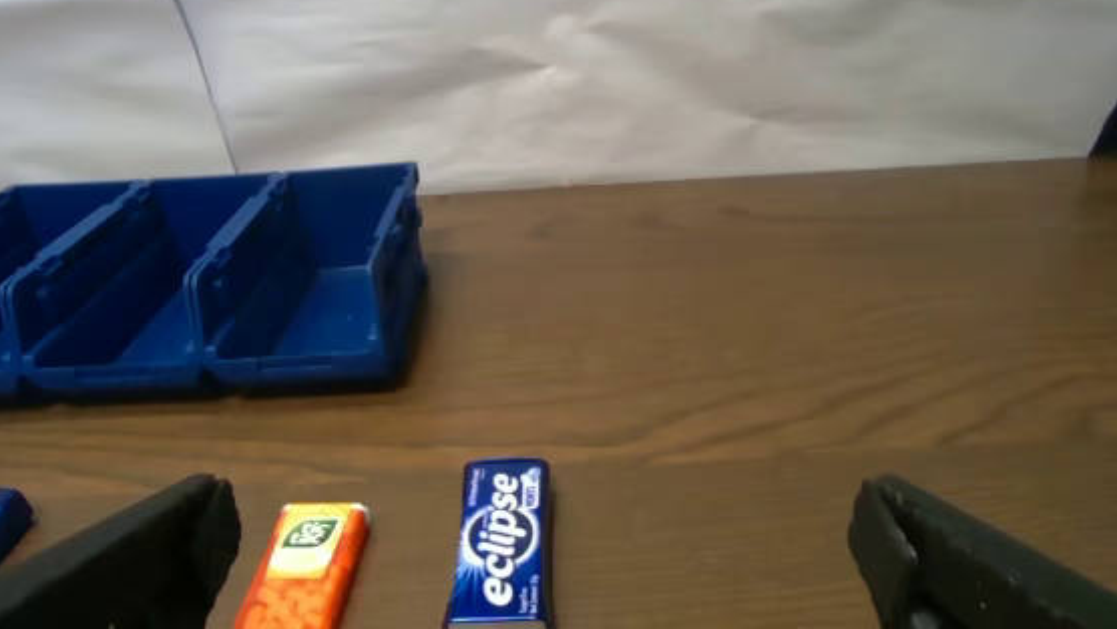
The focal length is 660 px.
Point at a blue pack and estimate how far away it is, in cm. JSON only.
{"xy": [501, 597], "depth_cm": 24.2}
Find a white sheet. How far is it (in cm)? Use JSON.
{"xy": [559, 45], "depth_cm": 55.8}
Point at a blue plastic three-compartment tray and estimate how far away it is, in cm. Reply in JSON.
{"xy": [107, 286], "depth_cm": 41.4}
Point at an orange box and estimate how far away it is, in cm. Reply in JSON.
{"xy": [296, 599], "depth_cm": 25.2}
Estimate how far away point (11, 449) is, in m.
0.356
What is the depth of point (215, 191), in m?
0.472
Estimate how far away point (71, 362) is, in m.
0.378
